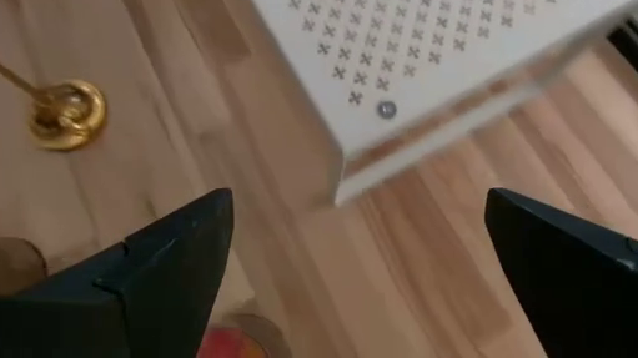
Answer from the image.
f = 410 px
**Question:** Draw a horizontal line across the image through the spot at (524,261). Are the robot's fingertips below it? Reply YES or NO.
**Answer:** NO.

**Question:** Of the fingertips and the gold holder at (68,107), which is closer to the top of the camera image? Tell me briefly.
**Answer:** The gold holder at (68,107) is nearer the top of the camera image than the fingertips.

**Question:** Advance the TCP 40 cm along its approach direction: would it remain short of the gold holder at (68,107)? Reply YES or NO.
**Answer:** NO

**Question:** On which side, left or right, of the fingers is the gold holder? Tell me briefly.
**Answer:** Left!

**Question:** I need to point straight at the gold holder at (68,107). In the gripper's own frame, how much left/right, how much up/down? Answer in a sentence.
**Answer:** Move the gripper 23.7 cm to the left and 4.4 cm down.

